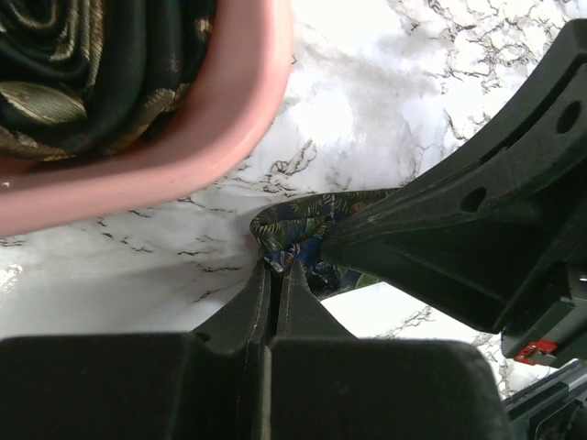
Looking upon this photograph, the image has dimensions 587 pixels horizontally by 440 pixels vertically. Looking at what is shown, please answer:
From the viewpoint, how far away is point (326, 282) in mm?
171

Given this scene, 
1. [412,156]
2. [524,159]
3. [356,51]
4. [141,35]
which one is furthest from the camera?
[412,156]

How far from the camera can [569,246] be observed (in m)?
0.097

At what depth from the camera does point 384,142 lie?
19.9cm

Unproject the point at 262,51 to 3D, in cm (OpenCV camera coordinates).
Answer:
(-0.6, -3.0, 6.1)

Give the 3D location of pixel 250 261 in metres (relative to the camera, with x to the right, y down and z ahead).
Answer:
(-0.021, 0.017, 0.165)

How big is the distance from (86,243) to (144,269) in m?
0.023

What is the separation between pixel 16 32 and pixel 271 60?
2.15 inches

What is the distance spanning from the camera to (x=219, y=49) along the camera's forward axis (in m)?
0.068

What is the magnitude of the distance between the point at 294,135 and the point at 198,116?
10.0 cm

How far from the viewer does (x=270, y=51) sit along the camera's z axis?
0.061m

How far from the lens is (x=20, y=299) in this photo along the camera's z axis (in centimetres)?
11.9

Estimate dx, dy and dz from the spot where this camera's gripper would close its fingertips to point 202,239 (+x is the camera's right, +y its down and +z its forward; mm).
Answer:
(-33, -12, 1)

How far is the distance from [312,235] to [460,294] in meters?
0.067

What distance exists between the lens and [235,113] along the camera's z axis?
0.063 metres

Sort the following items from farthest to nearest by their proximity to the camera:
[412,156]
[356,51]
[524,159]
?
[412,156] → [356,51] → [524,159]

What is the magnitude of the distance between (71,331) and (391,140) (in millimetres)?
176

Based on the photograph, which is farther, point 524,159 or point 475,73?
point 475,73

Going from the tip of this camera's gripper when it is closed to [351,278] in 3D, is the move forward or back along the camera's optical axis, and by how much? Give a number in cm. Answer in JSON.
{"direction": "forward", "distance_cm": 3.4}

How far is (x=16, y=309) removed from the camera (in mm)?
119

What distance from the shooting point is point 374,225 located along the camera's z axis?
144 mm

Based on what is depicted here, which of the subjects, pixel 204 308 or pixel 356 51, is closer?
pixel 204 308

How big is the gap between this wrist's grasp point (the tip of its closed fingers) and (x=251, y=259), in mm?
21

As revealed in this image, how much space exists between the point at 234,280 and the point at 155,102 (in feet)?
0.349

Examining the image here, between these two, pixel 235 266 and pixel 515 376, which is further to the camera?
pixel 515 376

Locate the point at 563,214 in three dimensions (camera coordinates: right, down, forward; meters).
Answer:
(0.071, -0.003, 0.094)

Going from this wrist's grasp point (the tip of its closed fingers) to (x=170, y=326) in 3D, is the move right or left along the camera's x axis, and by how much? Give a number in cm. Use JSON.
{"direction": "left", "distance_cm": 4.6}
